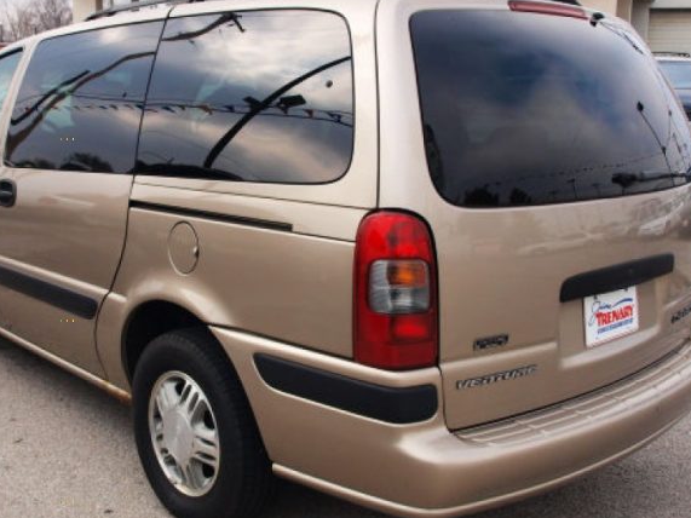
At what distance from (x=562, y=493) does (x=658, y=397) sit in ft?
2.33

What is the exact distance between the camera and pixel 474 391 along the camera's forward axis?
2.41m

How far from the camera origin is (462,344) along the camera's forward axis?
2.38 meters

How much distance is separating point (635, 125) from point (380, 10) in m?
1.10

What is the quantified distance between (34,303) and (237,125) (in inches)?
64.2

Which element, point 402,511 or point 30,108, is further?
point 30,108

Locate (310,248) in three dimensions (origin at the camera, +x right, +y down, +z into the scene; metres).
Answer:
(-0.11, -0.03, 2.43)

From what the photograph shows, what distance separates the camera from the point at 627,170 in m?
2.85

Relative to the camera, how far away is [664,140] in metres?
3.13

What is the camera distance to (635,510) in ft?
10.6

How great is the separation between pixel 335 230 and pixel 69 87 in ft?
6.12

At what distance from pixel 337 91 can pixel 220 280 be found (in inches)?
28.6

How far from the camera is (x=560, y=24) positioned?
2.86 meters

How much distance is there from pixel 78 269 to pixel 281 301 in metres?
1.30

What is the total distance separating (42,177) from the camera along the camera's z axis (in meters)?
3.61

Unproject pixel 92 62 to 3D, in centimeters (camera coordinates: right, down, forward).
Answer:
(-111, -86, 351)

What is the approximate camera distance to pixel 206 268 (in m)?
2.73

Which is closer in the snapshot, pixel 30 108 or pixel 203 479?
pixel 203 479

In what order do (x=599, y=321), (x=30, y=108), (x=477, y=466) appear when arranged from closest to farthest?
(x=477, y=466) < (x=599, y=321) < (x=30, y=108)

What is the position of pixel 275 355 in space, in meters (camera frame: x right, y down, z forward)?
(-0.22, 0.30, 2.53)

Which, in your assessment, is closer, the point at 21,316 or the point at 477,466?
the point at 477,466

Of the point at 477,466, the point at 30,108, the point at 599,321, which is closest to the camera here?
the point at 477,466

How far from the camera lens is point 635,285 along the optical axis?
2868 mm
